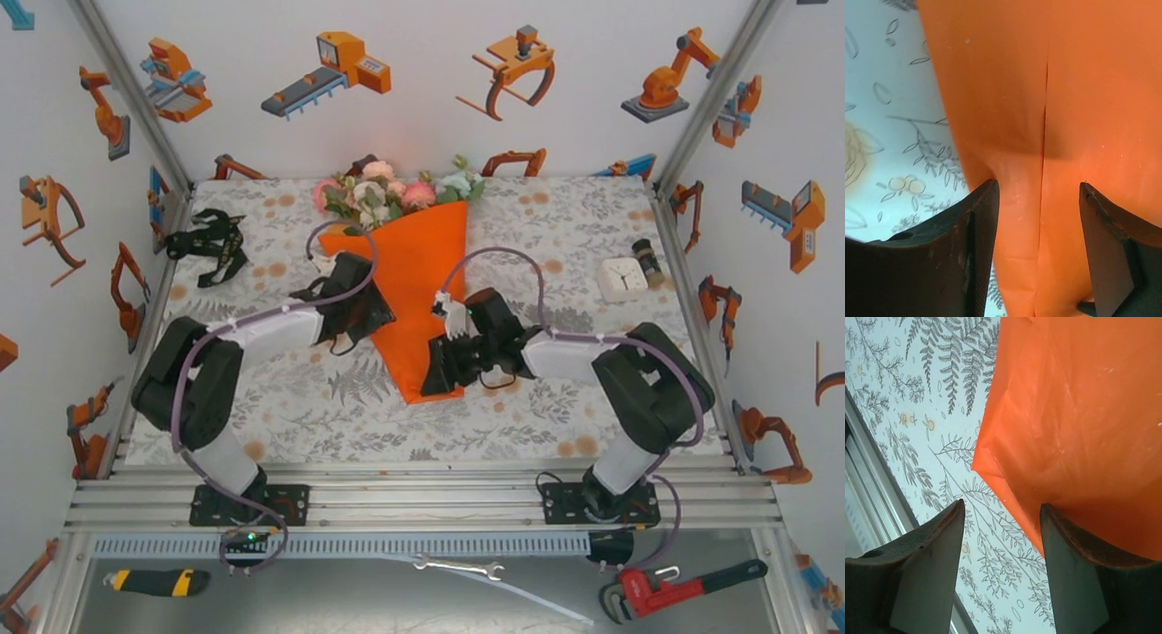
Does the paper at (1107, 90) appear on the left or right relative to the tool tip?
Right
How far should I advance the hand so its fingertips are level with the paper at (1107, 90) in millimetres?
63mm
